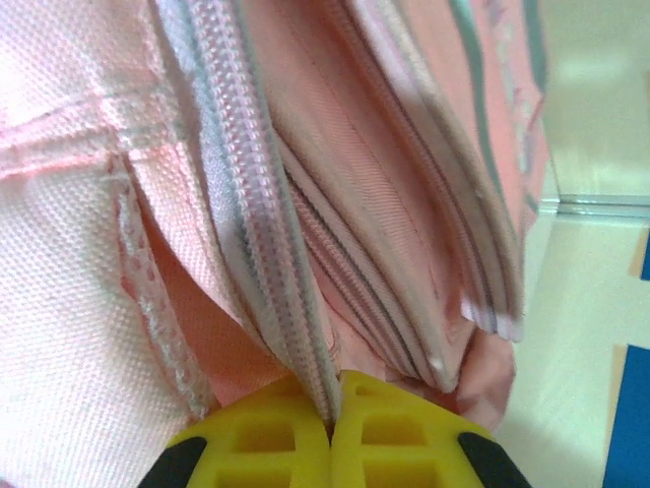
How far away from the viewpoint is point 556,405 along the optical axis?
0.585 m

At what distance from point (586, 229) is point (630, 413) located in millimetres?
304

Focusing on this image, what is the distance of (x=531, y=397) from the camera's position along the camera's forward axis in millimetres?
606

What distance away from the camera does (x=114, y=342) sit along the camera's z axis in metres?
0.069

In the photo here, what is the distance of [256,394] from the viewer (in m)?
0.077

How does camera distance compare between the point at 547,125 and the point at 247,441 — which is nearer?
the point at 247,441

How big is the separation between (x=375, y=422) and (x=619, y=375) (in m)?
0.664

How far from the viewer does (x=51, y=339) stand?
6.7cm

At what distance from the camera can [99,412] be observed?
71 millimetres

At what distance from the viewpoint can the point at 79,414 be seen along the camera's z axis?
0.232 ft

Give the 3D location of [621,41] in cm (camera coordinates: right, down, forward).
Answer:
(34.6, -23.7, 46.4)

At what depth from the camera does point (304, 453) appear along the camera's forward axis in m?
0.059

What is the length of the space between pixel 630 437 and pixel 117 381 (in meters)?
0.678

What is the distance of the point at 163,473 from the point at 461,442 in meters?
0.044

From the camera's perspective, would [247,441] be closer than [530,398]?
Yes

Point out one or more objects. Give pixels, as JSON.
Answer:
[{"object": "pink zipper tape", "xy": [255, 225]}]

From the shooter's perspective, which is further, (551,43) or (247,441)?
(551,43)

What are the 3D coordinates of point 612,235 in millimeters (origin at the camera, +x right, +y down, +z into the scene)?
(487, -14, 669)
